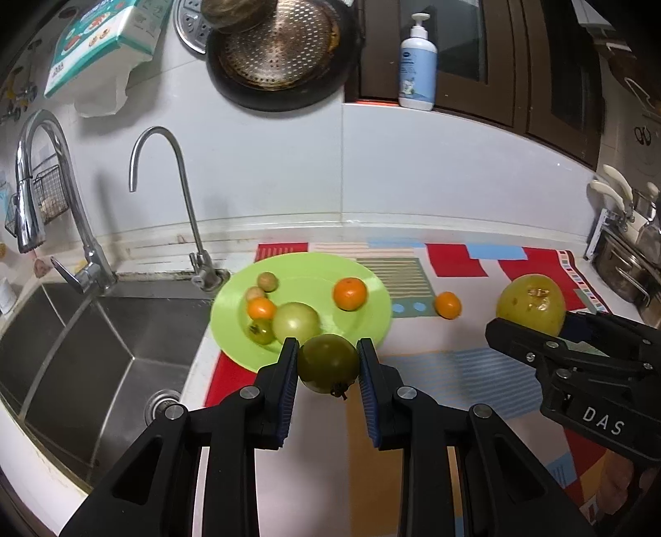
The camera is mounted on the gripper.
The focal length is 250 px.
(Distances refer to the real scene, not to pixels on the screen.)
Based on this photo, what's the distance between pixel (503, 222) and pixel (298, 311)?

They're about 461mm apart.

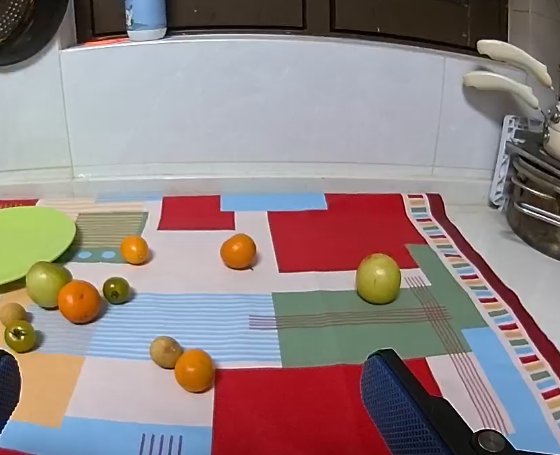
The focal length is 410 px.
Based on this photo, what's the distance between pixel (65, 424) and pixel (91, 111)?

They're about 461mm apart.

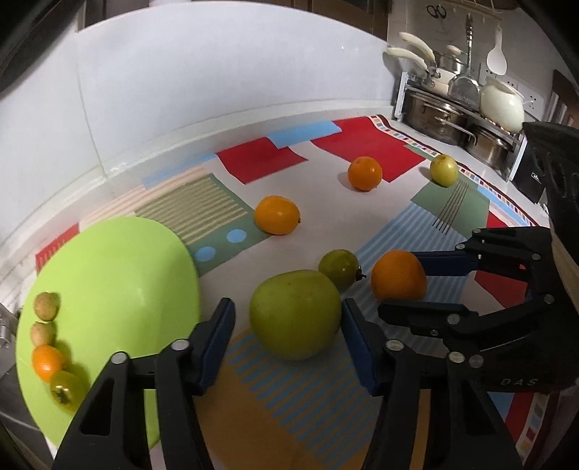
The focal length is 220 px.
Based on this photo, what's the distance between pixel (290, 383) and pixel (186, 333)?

They're about 66mm apart.

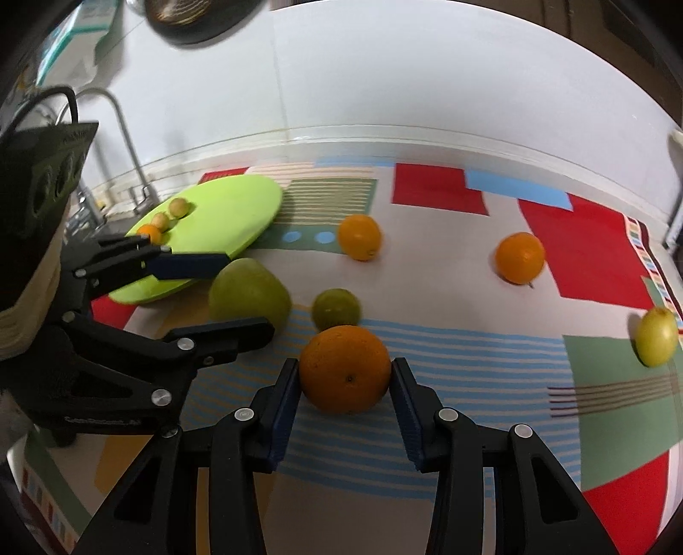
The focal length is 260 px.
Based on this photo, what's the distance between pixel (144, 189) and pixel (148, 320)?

They're about 272mm apart.

